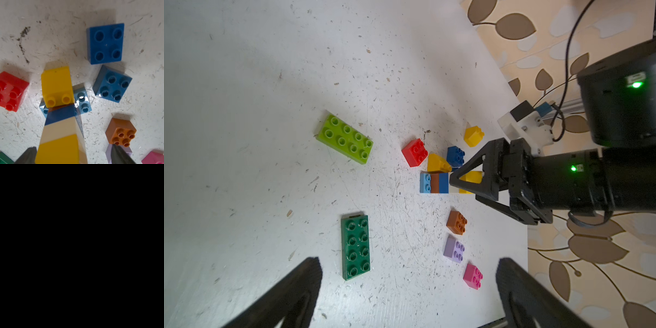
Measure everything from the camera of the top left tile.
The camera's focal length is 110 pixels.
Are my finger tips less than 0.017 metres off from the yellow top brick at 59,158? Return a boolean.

false

